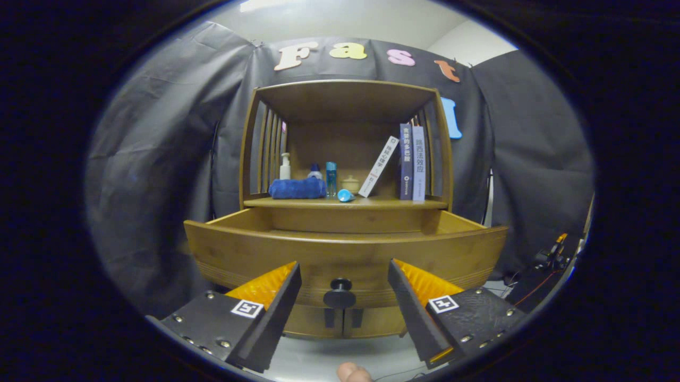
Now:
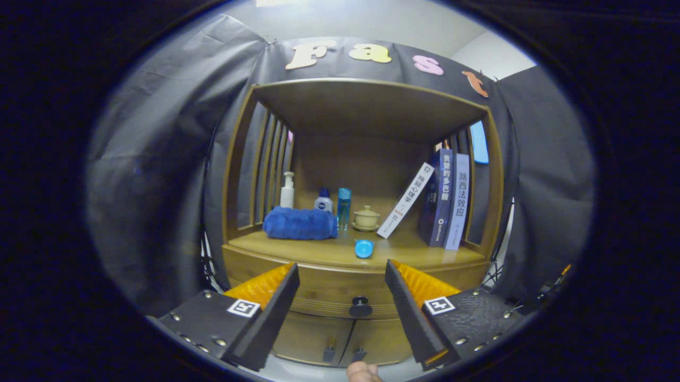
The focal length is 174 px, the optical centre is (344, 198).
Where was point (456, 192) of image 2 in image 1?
[415, 154]
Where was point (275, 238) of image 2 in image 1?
[279, 198]
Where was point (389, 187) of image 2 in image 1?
[367, 159]
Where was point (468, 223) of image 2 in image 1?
[431, 179]
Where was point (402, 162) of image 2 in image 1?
[377, 139]
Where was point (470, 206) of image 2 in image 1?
[430, 165]
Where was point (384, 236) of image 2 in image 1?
[365, 196]
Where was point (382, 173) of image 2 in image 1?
[361, 150]
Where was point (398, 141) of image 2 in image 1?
[373, 123]
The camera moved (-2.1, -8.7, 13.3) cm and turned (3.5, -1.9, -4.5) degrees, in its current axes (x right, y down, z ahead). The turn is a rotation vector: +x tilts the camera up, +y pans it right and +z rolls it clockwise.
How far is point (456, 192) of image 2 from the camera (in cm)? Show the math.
In image 1: (415, 154)
Lens distortion: too large to triangulate
Estimated depth ≈ 33.5 cm
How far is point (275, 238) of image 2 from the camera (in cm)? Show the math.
In image 1: (279, 198)
Lens distortion: too large to triangulate
Estimated depth ≈ 36.1 cm
